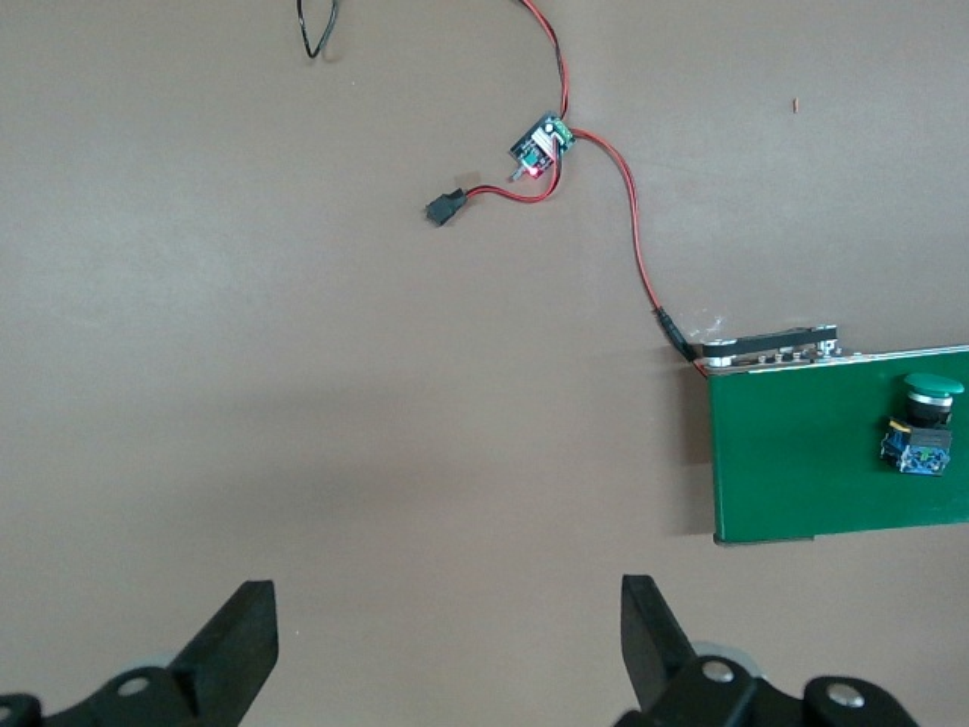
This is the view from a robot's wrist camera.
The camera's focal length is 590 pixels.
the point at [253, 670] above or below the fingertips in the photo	below
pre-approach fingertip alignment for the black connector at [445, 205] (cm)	3.0 to the left and 17.8 up
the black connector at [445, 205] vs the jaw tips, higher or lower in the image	higher
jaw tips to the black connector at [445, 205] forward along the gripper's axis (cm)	38.1
